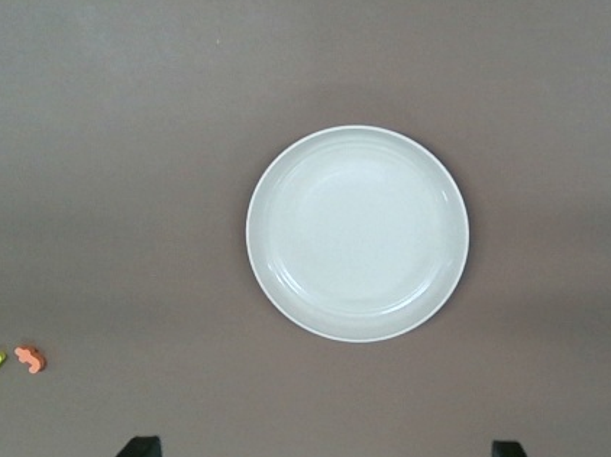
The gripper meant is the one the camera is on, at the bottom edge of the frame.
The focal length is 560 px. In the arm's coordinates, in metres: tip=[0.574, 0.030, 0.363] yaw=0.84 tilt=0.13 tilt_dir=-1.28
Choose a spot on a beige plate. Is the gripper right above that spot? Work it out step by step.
Beige plate: pixel (355, 233)
Spot straight below the gripper: (380, 224)
Offset right in the picture ≈ -0.022 m
Offset up in the picture ≈ -0.008 m
Picture right, in the arm's axes = (cos(yaw), sin(yaw)) = (cos(0.84), sin(0.84)) = (0.667, 0.745)
Picture up, in the arm's axes = (-sin(yaw), cos(yaw)) = (-0.745, 0.667)
Move = offset right * picture right + offset up * picture up = -0.022 * (0.667, 0.745) + (-0.008) * (-0.745, 0.667) = (-0.009, -0.022) m
Goal = tip + move = (0.574, 0.030) + (-0.009, -0.022) = (0.565, 0.008) m
Length of the move = sqrt((-0.009)^2 + (-0.022)^2) = 0.024 m
Lined up (within 0.02 m)? 0.024 >= 0.02, so no
